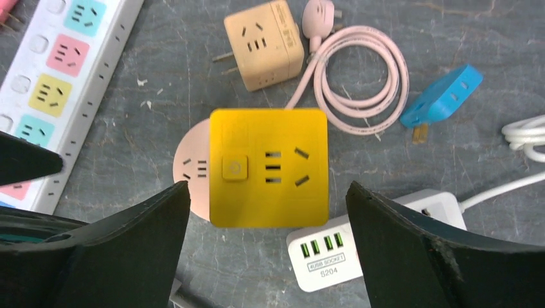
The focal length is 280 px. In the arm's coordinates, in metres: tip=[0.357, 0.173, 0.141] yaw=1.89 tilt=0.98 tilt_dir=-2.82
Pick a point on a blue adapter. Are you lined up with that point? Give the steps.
Blue adapter: at (439, 101)
Spot straight below the gripper: (268, 186)
Offset right in the picture ≈ 0.134 m
Offset up in the picture ≈ 0.064 m
Picture right, in the arm's axes = (cos(yaw), sin(yaw)) = (cos(1.89), sin(1.89)) = (-0.314, 0.949)
Picture up, in the arm's axes = (-sin(yaw), cos(yaw)) = (-0.949, -0.314)
Move = offset right × picture right + offset up × picture up = 0.134 × (-0.314, 0.949) + 0.064 × (-0.949, -0.314) = (-0.103, 0.107) m
New position = tip + move = (0.357, 0.173) + (-0.103, 0.107) = (0.254, 0.280) m
Length of the move = √((-0.103)² + 0.107²) = 0.149 m
Lined up (within 0.02 m)? 0.149 ≥ 0.02, so no
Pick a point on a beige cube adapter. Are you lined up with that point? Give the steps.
Beige cube adapter: at (261, 29)
Spot straight below the gripper: (268, 186)
Offset right in the picture ≈ -0.007 m
Offset up in the picture ≈ 0.130 m
Picture right, in the arm's axes = (cos(yaw), sin(yaw)) = (cos(1.89), sin(1.89)) = (-0.314, 0.949)
Picture up, in the arm's axes = (-sin(yaw), cos(yaw)) = (-0.949, -0.314)
Move = offset right × picture right + offset up × picture up = -0.007 × (-0.314, 0.949) + 0.130 × (-0.949, -0.314) = (-0.121, -0.047) m
New position = tip + move = (0.357, 0.173) + (-0.121, -0.047) = (0.236, 0.126) m
Length of the move = √((-0.121)² + (-0.047)²) = 0.130 m
Lined up (within 0.02 m)? 0.130 ≥ 0.02, so no
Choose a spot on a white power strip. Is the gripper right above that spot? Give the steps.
White power strip: at (76, 35)
Spot straight below the gripper: (268, 186)
Offset right in the picture ≈ -0.185 m
Offset up in the picture ≈ 0.142 m
Picture right, in the arm's axes = (cos(yaw), sin(yaw)) = (cos(1.89), sin(1.89)) = (-0.314, 0.949)
Picture up, in the arm's axes = (-sin(yaw), cos(yaw)) = (-0.949, -0.314)
Move = offset right × picture right + offset up × picture up = -0.185 × (-0.314, 0.949) + 0.142 × (-0.949, -0.314) = (-0.077, -0.220) m
New position = tip + move = (0.357, 0.173) + (-0.077, -0.220) = (0.280, -0.047) m
Length of the move = √((-0.077)² + (-0.220)²) = 0.233 m
Lined up (within 0.02 m)? 0.233 ≥ 0.02, so no
